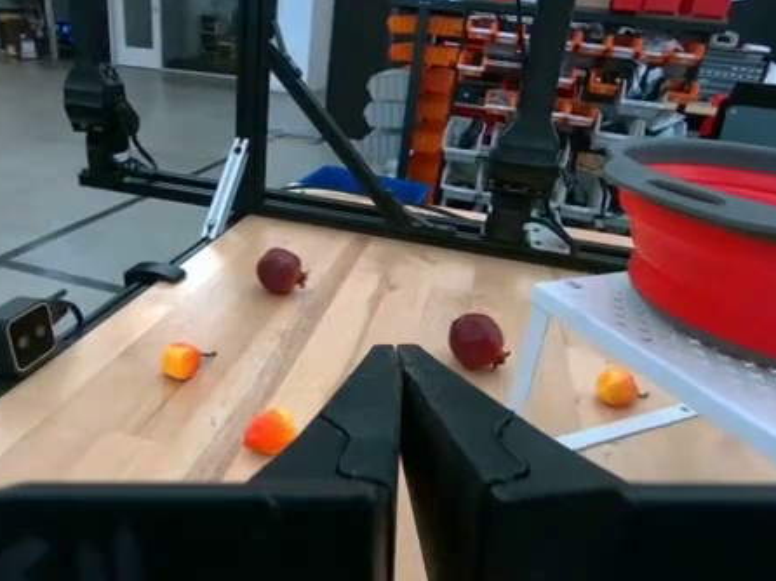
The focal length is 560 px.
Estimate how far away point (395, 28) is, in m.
2.851
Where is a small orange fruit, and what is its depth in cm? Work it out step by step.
Position in the image: (272, 432)
Endpoints: (254, 449), (288, 414)
Size in pixels = √((288 - 254)² + (449 - 414)²) = 49 px
True size ≈ 3.2 cm
Distance = focal length × true size / size in pixels = 560 × 3.2 / 49 = 36.6 cm
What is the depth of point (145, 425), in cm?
39.3
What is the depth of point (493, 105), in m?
2.368
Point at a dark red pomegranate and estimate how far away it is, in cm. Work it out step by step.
Position in the image: (477, 343)
Endpoints: (467, 313), (485, 368)
Size in pixels = √((485 - 467)² + (368 - 313)²) = 58 px
True size ≈ 4.9 cm
Distance = focal length × true size / size in pixels = 560 × 4.9 / 58 = 47.3 cm
